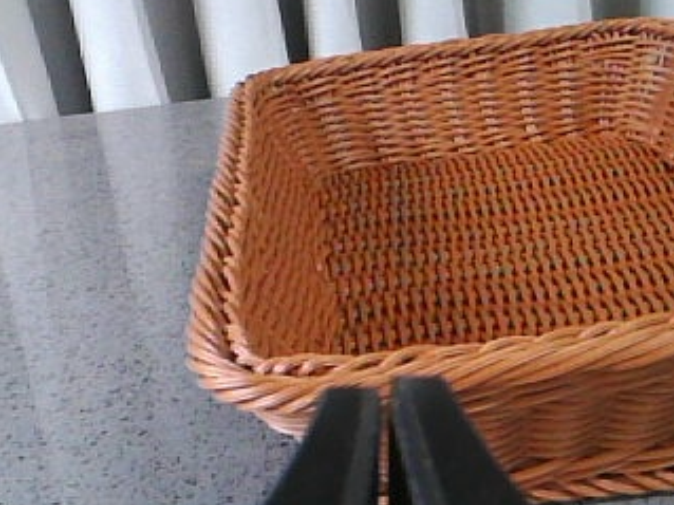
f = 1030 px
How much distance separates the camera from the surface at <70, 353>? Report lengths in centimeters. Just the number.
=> 42.3
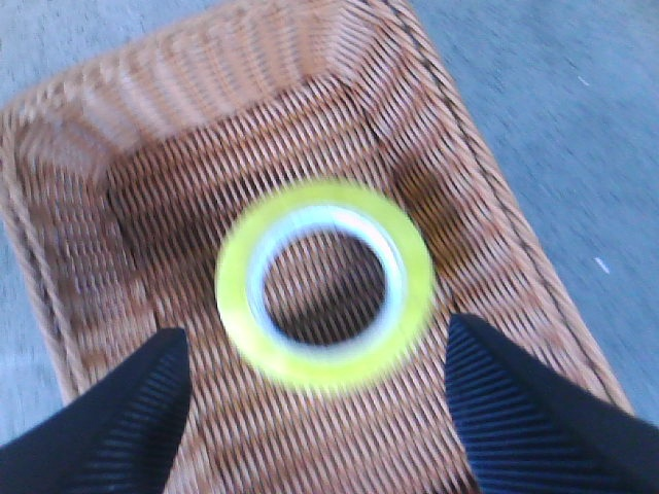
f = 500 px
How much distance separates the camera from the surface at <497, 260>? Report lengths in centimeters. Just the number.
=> 27.2
